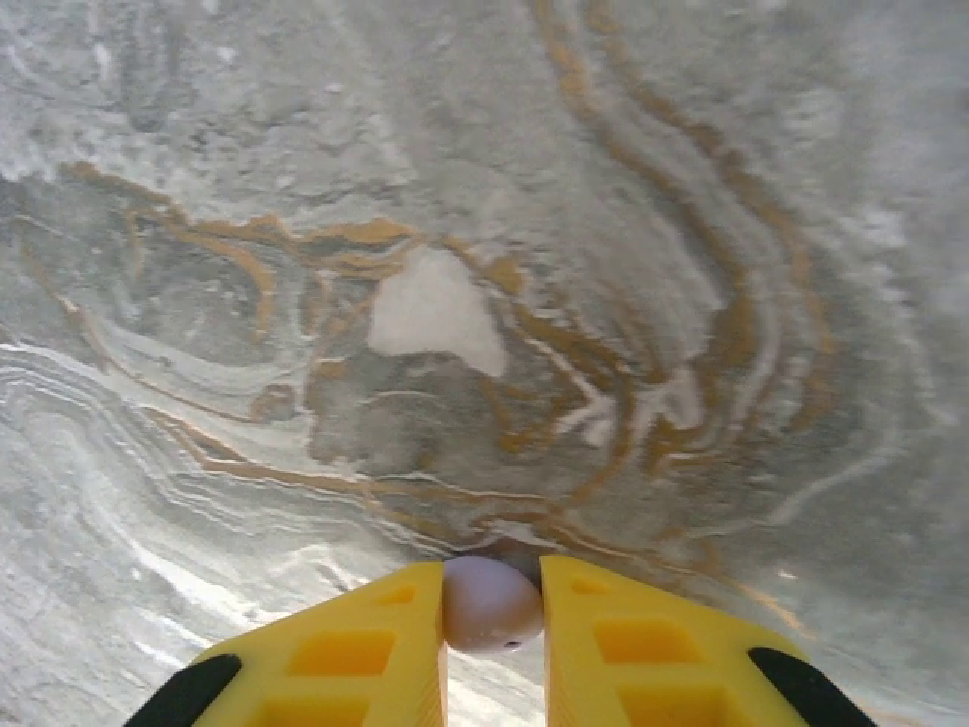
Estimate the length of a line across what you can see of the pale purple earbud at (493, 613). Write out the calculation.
True span: about 1.3 cm
Edges: (493, 559), (493, 652)
Span in the image = 652 - 559 = 93 px
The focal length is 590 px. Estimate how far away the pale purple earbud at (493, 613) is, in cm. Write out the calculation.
Distance = focal length * true span / span in the image = 590 * 1.3 / 93 = 8.2 cm
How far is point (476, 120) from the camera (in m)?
0.078
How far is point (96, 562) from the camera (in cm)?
12.4
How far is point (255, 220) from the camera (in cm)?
9.1
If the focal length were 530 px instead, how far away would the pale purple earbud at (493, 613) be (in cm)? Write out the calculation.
Distance = focal length * true span / span in the image = 530 * 1.3 / 93 = 7.4 cm
